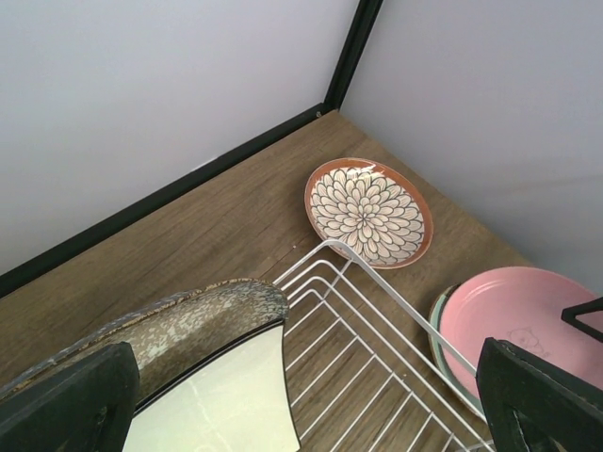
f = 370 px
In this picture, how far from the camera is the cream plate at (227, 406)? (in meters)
From the viewpoint of this photo, the cream plate at (227, 406) is 0.246m away.
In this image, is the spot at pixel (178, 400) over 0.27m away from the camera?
no
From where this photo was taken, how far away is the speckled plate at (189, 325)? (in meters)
The depth of the speckled plate at (189, 325) is 0.225m.
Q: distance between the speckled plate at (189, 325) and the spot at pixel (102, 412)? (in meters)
A string stretched from the speckled plate at (189, 325) to the spot at pixel (102, 412) would measure 0.148m.
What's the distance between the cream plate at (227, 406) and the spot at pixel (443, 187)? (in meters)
Taking depth into account, the cream plate at (227, 406) and the spot at pixel (443, 187) are 0.629m apart.
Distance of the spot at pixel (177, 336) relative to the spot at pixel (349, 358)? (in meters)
As the crow flies, the spot at pixel (349, 358) to the spot at pixel (177, 336) is 0.292m.
